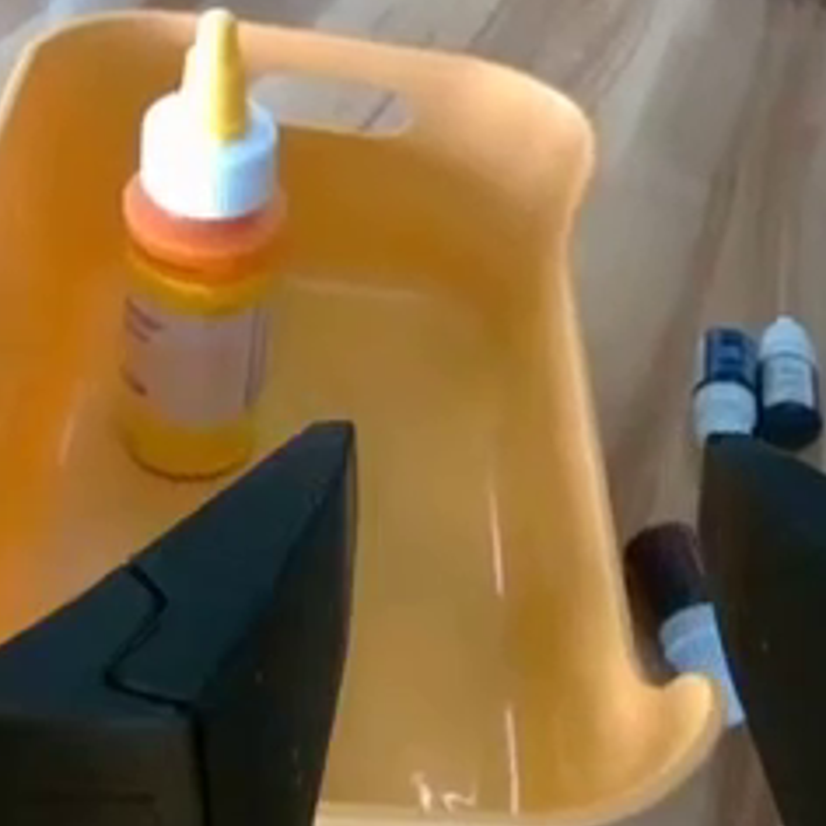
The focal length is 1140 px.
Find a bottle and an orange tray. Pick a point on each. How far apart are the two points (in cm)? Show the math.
Bottle: pixel (204, 208), depth ≈ 22.9 cm
Orange tray: pixel (516, 736), depth ≈ 25.0 cm
Gap across the image ≈ 13.2 cm
Depth gap = 25.0 - 22.9 = 2.1 cm
Total distance = √(gap across the image² + depth gap²) = √(13.2² + 2.1²) = 13.4 cm
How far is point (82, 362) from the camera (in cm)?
29.7
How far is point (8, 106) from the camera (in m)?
0.25
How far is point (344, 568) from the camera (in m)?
0.10
